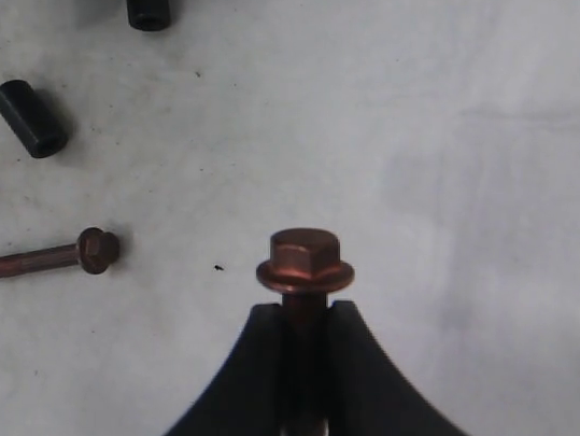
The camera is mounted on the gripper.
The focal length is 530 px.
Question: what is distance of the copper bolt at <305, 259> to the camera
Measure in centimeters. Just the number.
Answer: 9.9

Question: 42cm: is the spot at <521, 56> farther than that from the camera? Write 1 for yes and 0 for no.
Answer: 0

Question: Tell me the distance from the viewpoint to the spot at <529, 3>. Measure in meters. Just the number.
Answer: 0.196

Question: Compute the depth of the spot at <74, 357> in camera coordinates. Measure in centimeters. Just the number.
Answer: 25.2

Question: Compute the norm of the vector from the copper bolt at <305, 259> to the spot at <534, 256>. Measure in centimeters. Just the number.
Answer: 13.5

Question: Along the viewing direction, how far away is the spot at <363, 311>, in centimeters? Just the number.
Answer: 21.8

